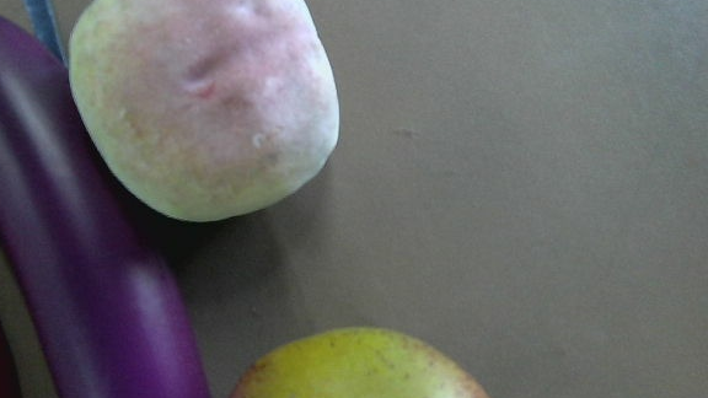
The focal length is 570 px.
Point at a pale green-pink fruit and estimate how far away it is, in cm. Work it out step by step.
Pixel: (204, 89)
Edge pixels: (91, 135), (316, 32)
Size in the image = sqrt((316 - 91)^2 + (135 - 32)^2) = 247 px
Actual size ≈ 6.5 cm
Distance from the camera = focal length * actual size / size in the image = 570 * 6.5 / 247 = 15.0 cm
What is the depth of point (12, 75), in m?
0.168
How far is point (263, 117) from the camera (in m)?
0.139
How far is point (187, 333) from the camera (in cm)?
16.7
